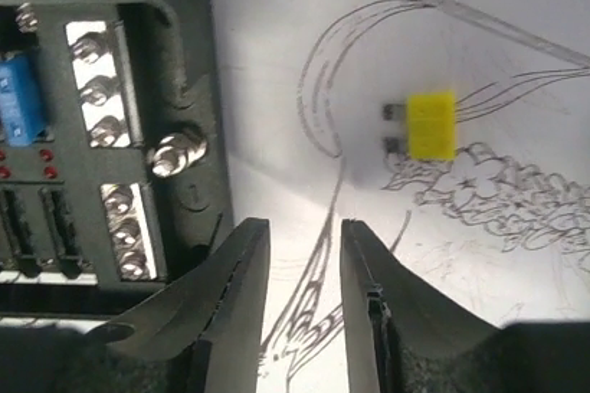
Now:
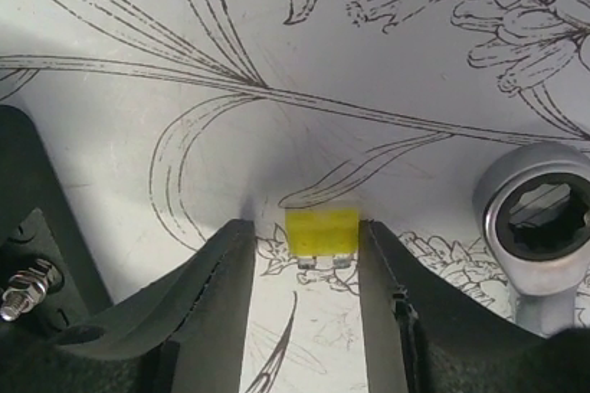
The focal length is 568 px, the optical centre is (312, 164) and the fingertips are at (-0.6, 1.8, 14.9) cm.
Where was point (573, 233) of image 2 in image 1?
out of view
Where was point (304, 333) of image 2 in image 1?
[406, 256]
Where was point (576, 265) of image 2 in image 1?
out of view
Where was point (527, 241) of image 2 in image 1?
out of view
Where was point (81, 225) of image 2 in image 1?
[224, 109]
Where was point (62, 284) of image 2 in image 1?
[203, 160]
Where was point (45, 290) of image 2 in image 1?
[190, 159]
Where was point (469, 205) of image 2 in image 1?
out of view
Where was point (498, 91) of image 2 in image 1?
out of view
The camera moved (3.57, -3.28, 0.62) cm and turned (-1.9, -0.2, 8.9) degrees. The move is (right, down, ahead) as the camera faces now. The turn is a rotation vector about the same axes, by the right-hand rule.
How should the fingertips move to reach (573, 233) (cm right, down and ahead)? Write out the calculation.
Same point in image 1: out of view, so can't triangulate
Estimated depth ~ 14.2 cm
Right of the camera = (x - centre x) * depth / focal length = (573 - 312) * 14.2 / 568 = 6.5 cm
Down from the camera = (y - centre y) * depth / focal length = (233 - 164) * 14.2 / 568 = 1.7 cm
From the fingertips = (right, down, depth) - fingertips = (6.5, 1.7, 14.2) - (-0.6, 1.8, 14.9) = (7.1, -0.1, -0.7) cm
Between the fingers? no
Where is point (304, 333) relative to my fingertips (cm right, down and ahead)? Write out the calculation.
Same point in image 1: (406, 256)
Lens distortion: small
Corrected for the turn = (406, 256) rotated by (1.9, 0.2, -8.9) degrees = (419, 221)
Shift in x = 419 - 304 = 115 px
Pixels from centre = 419 - 312 = 107 px
Depth = (focal length * move right - pixels from centre * move ahead) / shift = (568 * 3.57 - 107 * 0.62) / 115 = (2027.76 - 66.34) / 115 = 1961.42 / 115 = 17.1 cm
Right of the camera = (x - centre x) * depth / focal length = (304 - 312) * 17.1 / 568 = -0.2 cm
Down from the camera = (y - centre y) * depth / focal length = (333 - 164) * 17.1 / 568 = 5.1 cm
From the fingertips = (right, down, depth) - fingertips = (-0.2, 5.1, 17.1) - (-0.6, 1.8, 14.9) = (0.4, 3.3, 2.2) cm
Between the fingers? no
